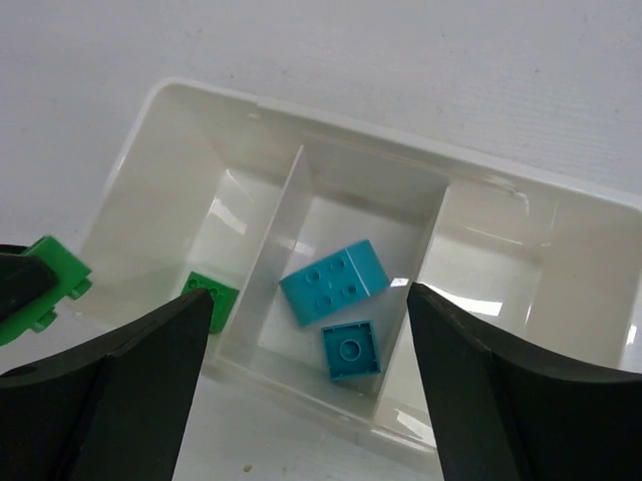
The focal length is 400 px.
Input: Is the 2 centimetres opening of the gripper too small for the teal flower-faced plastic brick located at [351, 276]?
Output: yes
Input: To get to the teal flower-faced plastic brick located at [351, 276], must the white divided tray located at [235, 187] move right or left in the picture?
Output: right
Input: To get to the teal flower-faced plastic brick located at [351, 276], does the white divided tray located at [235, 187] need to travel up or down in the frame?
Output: down
